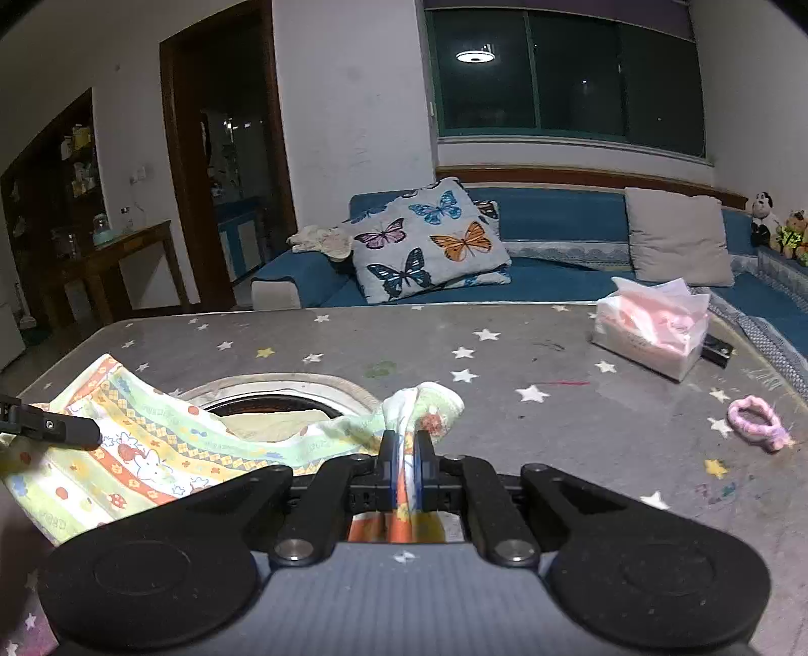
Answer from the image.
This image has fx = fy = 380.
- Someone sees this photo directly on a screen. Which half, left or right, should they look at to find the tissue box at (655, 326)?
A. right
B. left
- A
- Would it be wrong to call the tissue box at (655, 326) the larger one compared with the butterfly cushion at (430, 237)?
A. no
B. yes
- B
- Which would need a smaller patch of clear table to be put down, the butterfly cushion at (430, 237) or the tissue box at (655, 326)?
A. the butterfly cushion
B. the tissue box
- B
